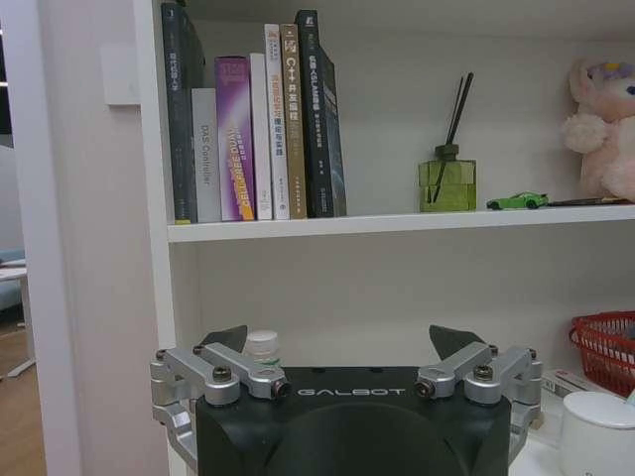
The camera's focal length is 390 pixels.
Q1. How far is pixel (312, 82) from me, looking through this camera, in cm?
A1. 48.2cm

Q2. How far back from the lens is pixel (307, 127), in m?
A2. 0.488m

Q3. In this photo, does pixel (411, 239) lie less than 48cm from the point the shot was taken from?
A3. no

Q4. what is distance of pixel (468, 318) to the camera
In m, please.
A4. 0.759m

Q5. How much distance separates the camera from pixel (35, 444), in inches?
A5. 76.1in

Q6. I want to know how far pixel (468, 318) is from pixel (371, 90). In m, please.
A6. 0.467m

